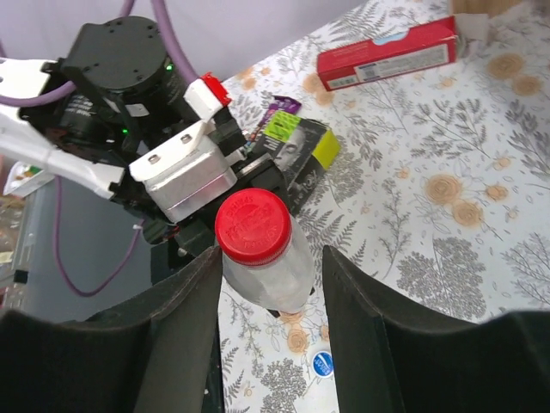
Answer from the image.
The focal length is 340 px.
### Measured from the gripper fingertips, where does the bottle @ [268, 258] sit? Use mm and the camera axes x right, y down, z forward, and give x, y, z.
(-1, -1, -23)

